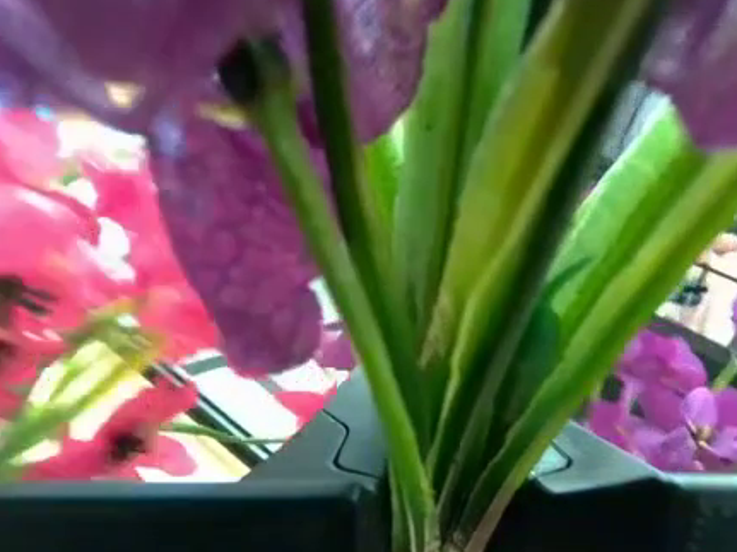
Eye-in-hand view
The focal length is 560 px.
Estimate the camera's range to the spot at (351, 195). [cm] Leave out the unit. 6.8
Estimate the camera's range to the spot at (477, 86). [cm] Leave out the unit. 6.5
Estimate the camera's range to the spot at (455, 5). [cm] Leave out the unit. 6.4
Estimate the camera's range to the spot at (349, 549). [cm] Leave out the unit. 3.6
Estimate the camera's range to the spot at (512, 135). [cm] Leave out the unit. 6.4
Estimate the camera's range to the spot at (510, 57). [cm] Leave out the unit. 6.3
